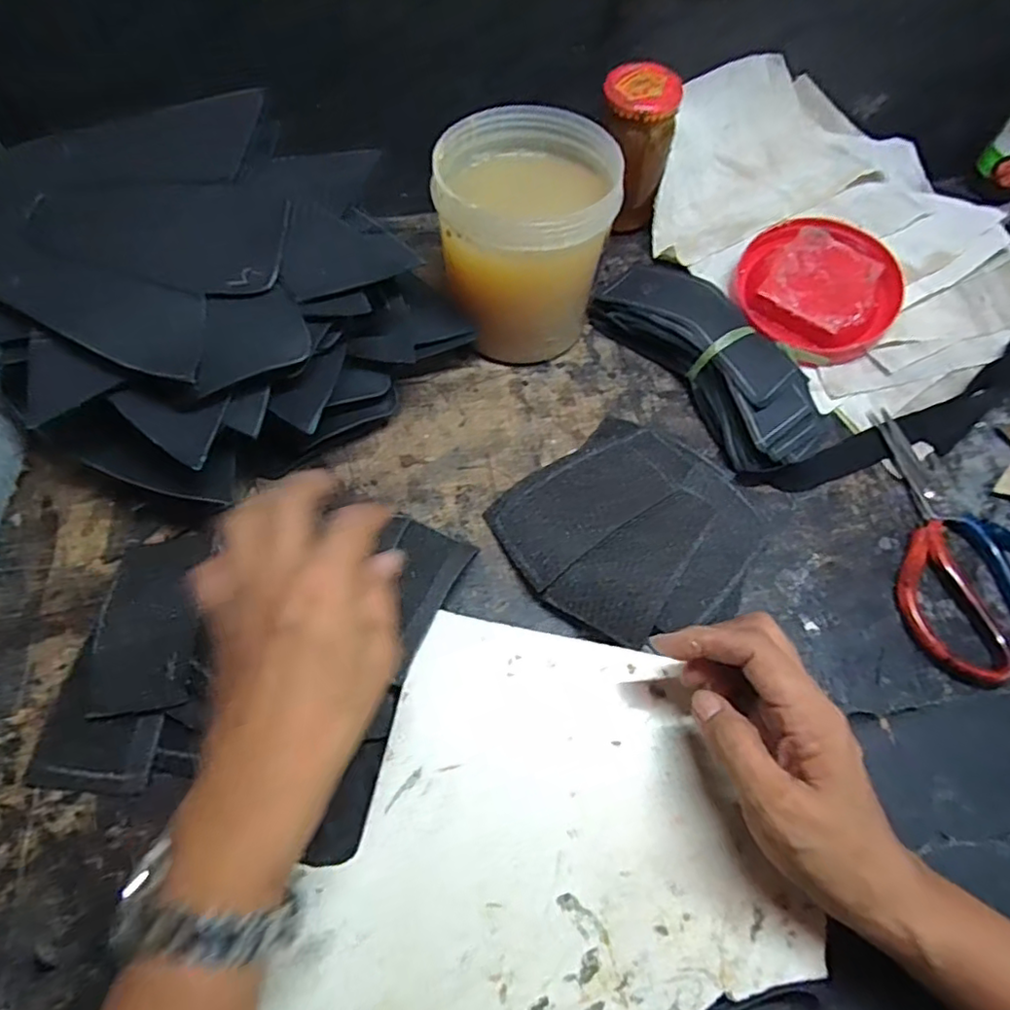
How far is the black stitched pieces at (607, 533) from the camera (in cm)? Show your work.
Edges: (598, 428), (732, 617)
Physical size: about 14.4 cm
Size in the image = sqrt((732 - 598)^2 + (617 - 428)^2) = 232 px
Focal length: about 610 px
Depth = focal length * physical size / size in the image = 610 * 14.4 / 232 = 37.9 cm
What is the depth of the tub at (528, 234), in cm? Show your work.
Edges: (526, 105), (526, 364)
Physical size: about 18.6 cm
Size in the image = 364 - 105 = 259 px
Depth = focal length * physical size / size in the image = 610 * 18.6 / 259 = 43.8 cm
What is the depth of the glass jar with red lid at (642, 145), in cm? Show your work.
Edges: (633, 62), (644, 227)
Physical size: about 13.5 cm
Size in the image = sqrt((644 - 633)^2 + (227 - 62)^2) = 165 px
Depth = focal length * physical size / size in the image = 610 * 13.5 / 165 = 49.9 cm
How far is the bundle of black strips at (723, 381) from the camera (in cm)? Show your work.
Edges: (626, 272), (807, 458)
Physical size: about 18.9 cm
Size in the image = sqrt((807 - 626)^2 + (458 - 272)^2) = 260 px
Depth = focal length * physical size / size in the image = 610 * 18.9 / 260 = 44.3 cm
